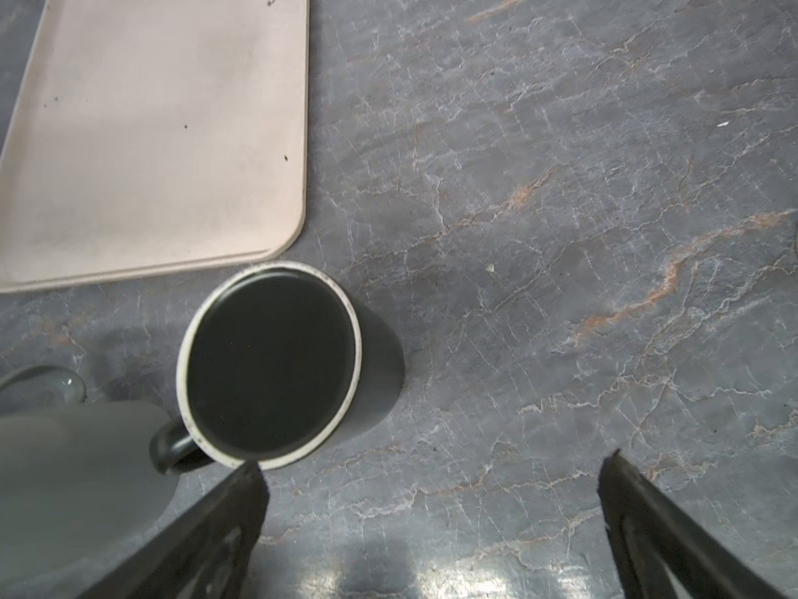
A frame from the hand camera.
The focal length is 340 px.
Question: Would the white-and-black mug at (291,367) remain out ahead of the end effector after it moves 1 inch forward? (yes/no)
Answer: yes

Question: The beige tray at (151,171): still ahead of the fingertips after they advance 5 inches in the direction they face? (yes/no)
Answer: yes

Question: Does the end effector need a leftward or rightward shift to align with the white-and-black mug at (291,367)?
Answer: left

